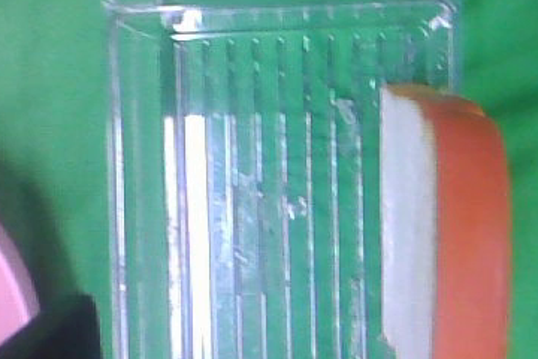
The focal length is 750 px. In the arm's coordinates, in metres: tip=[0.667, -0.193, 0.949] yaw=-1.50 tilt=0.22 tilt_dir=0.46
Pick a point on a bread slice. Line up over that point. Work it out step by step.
Bread slice: pixel (446, 205)
Spot straight below the gripper: (346, 140)
Error right in the image ≈ 0.028 m
Error up in the image ≈ 0.004 m
Image right, in the arm's axes = (cos(yaw), sin(yaw)) = (cos(-1.50), sin(-1.50)) = (0.071, -0.997)
Image up, in the arm's axes = (-sin(yaw), cos(yaw)) = (0.997, 0.071)
Move = error right * image right + error up * image up = 0.028 * (0.071, -0.997) + 0.004 * (0.997, 0.071) = (0.006, -0.028) m
New position = tip + move = (0.667, -0.193) + (0.006, -0.028) = (0.673, -0.221) m
Distance to move = sqrt(0.006^2 + (-0.028)^2) = 0.029 m
Lined up before the move (within 0.02 m)? 0.029 >= 0.02, so no
